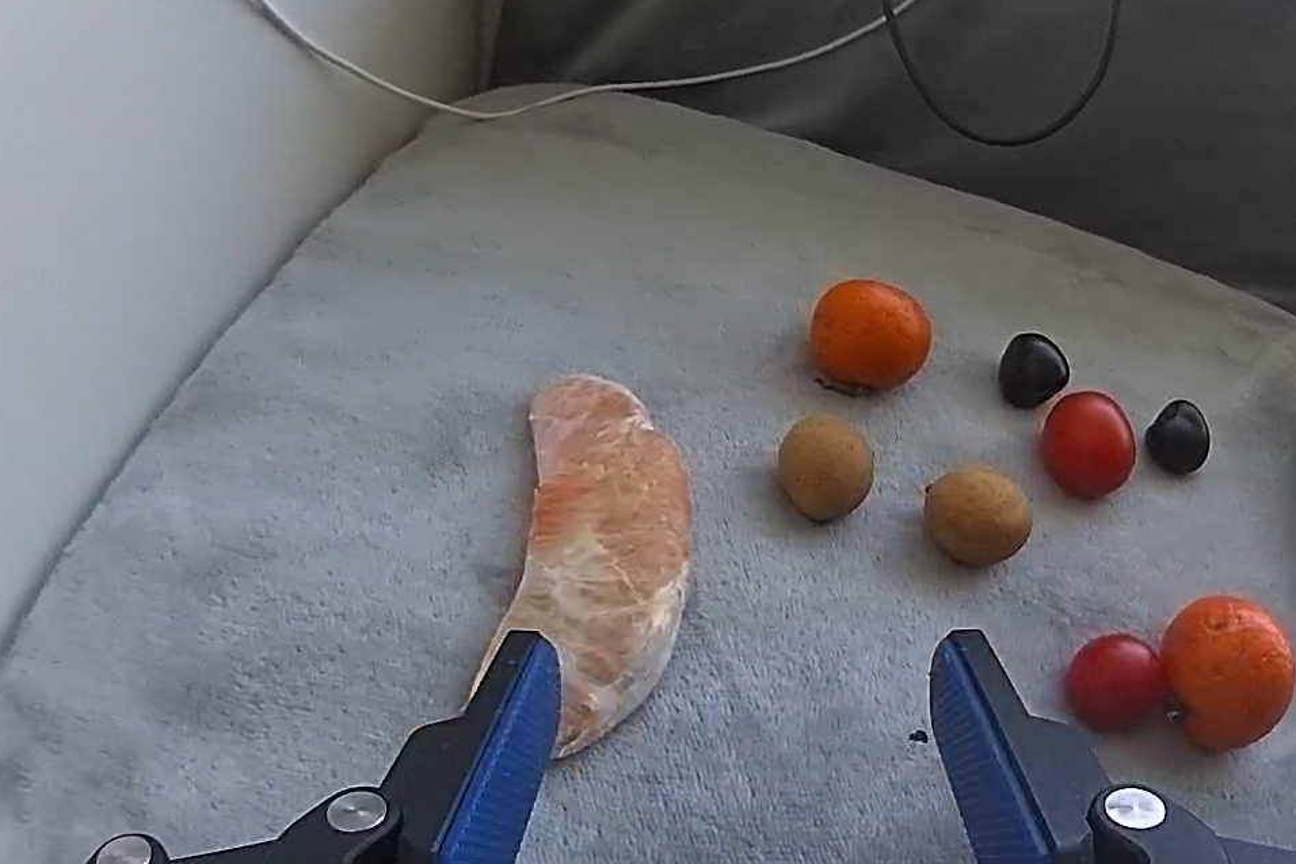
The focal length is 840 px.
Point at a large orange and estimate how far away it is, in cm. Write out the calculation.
Pixel: (871, 335)
Opposite edges: (810, 334), (932, 334)
Apparent size = 932 − 810 = 122 px
Actual size ≈ 3.7 cm
Depth = focal length × actual size / apparent size = 840 × 3.7 / 122 = 25.5 cm
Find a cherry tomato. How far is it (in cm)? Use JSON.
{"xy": [1112, 684], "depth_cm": 18.2}
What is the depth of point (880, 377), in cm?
24.6
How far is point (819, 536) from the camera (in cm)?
21.2
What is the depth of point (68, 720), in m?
0.129
